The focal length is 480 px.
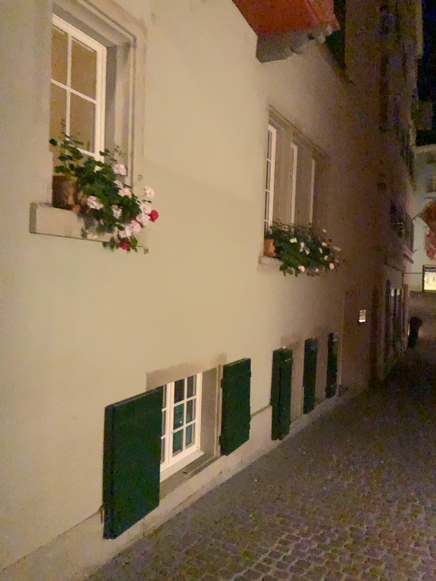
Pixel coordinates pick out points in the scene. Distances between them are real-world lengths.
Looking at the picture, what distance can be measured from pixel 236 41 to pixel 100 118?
1.96m

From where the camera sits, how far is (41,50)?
2469mm

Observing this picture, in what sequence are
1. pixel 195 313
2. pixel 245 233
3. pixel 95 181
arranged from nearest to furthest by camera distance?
pixel 95 181
pixel 195 313
pixel 245 233

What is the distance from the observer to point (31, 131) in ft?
7.92

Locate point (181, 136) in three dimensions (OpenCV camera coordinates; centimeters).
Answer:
(-27, -114, 373)

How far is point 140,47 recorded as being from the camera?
313cm

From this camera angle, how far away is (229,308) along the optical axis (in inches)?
181

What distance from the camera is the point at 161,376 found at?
3.62 meters

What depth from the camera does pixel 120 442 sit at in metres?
3.02

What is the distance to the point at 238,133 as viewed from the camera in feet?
15.1

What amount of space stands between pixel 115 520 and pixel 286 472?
6.96 ft

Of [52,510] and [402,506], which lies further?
[402,506]

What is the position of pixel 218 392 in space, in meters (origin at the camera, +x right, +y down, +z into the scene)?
(0.01, 1.02, 4.55)

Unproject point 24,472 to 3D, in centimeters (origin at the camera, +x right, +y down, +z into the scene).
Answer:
(-97, 95, 245)

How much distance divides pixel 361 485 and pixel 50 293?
3408 mm

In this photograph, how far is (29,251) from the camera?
2.43 m

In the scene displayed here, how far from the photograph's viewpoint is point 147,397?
10.9 ft

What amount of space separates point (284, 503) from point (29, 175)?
10.5ft

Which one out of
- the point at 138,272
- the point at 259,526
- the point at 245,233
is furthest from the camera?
the point at 245,233

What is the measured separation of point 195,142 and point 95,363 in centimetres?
198

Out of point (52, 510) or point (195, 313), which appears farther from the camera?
point (195, 313)

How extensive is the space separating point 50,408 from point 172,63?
8.34ft

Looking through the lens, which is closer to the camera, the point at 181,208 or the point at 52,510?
the point at 52,510
